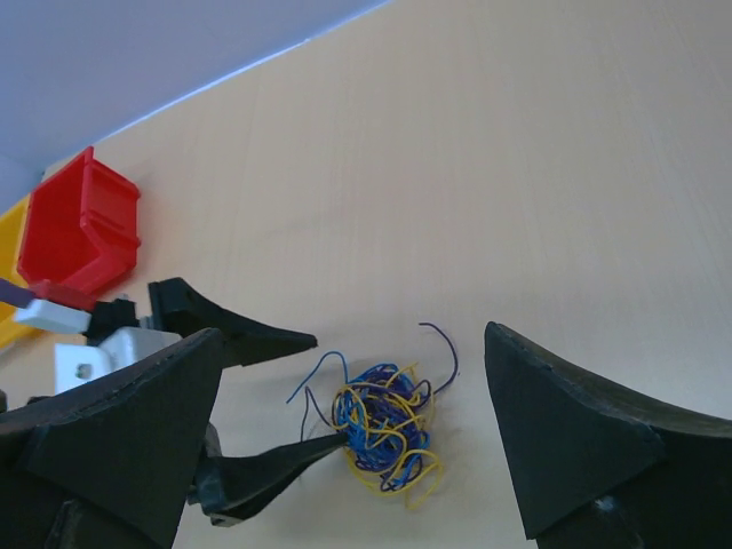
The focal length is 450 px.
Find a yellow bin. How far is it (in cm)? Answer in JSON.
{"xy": [14, 217], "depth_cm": 63.1}
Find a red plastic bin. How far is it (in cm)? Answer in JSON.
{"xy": [103, 246], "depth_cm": 53.4}
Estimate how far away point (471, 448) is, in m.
0.30
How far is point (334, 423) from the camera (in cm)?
33.1
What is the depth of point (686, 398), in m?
0.26
